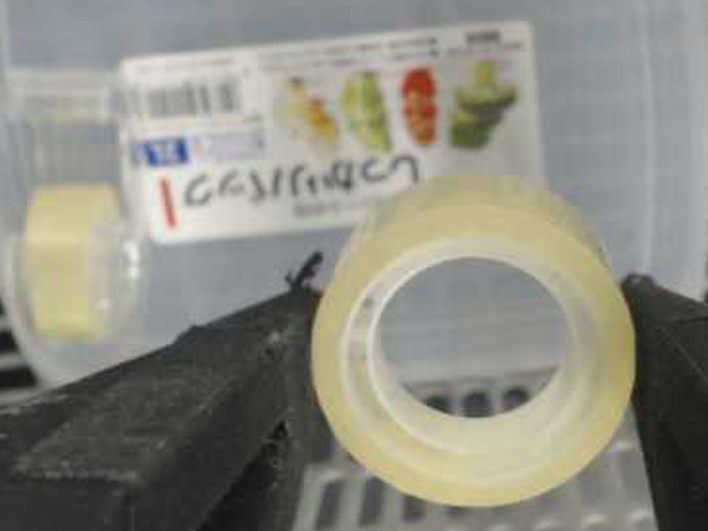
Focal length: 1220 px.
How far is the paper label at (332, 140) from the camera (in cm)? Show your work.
Actual span ≈ 5.2 cm
Edges: (323, 41), (341, 225)
Span in pixels = √((341 − 323)² + (225 − 41)²) = 185 px
Distance = focal length × actual span ÷ span in pixels = 1220 × 5.2 ÷ 185 = 34.3 cm
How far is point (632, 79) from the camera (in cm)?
34.3
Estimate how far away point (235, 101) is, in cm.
34.4
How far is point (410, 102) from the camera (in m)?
0.344
